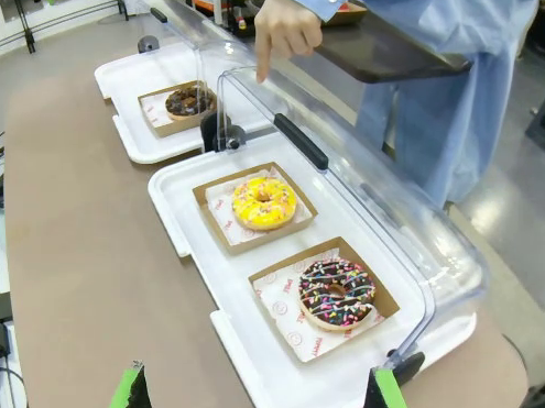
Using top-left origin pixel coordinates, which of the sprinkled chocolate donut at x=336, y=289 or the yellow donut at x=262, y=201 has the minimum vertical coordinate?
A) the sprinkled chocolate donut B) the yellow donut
B
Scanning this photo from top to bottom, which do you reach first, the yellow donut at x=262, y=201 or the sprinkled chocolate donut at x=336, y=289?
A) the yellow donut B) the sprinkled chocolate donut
A
